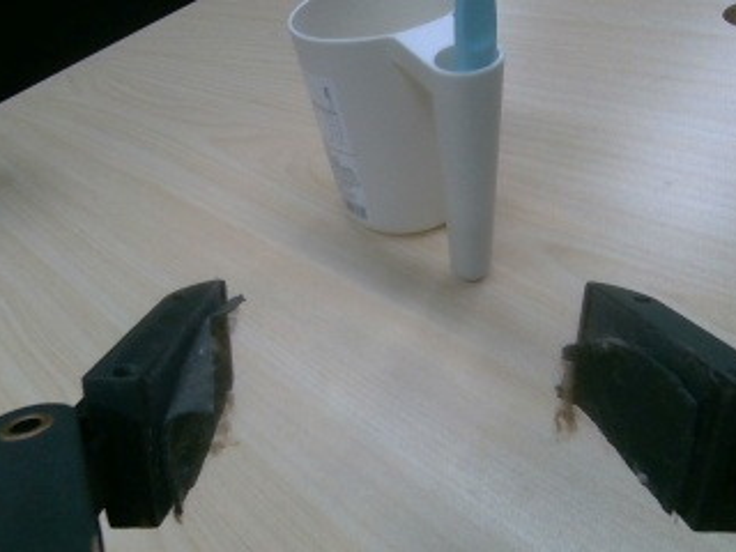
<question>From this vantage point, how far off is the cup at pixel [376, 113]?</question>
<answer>0.193 meters</answer>
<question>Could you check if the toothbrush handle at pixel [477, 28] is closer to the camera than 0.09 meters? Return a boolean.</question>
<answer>false</answer>
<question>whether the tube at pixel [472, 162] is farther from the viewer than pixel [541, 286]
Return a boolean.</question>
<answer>false</answer>
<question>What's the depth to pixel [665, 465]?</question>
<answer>0.074 meters</answer>
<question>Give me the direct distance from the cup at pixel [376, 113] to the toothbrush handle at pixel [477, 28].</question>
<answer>0.061 meters</answer>
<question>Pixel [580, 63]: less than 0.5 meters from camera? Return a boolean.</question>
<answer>true</answer>
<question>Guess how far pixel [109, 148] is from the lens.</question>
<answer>0.363 meters</answer>
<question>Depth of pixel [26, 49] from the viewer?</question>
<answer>0.505 meters</answer>
